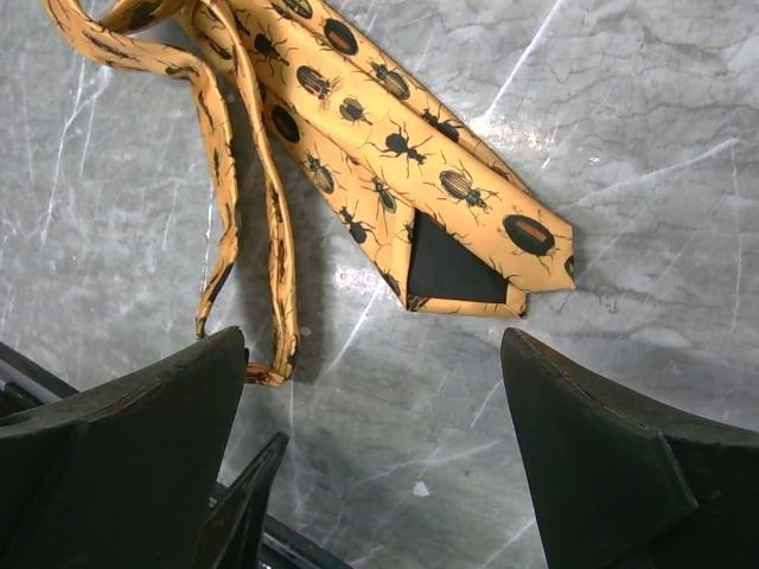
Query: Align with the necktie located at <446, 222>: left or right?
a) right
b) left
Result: a) right
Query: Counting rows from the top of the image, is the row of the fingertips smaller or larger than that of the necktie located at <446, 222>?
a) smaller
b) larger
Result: b) larger
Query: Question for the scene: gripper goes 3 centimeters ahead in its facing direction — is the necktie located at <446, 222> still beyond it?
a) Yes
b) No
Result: a) Yes
